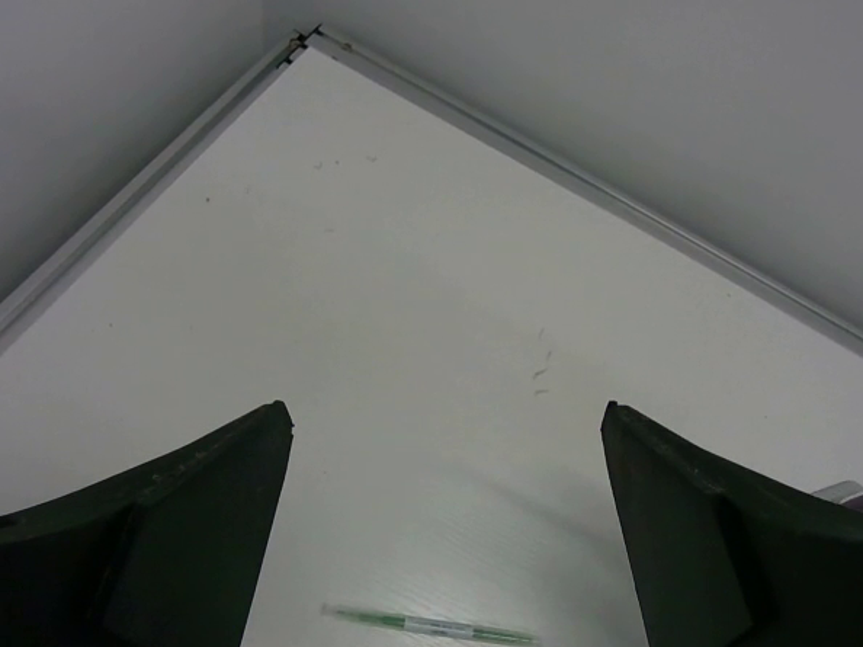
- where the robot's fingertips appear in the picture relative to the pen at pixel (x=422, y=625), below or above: above
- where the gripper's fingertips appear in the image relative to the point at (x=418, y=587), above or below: above
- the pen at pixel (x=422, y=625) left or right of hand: left
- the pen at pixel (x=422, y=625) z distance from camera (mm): 383
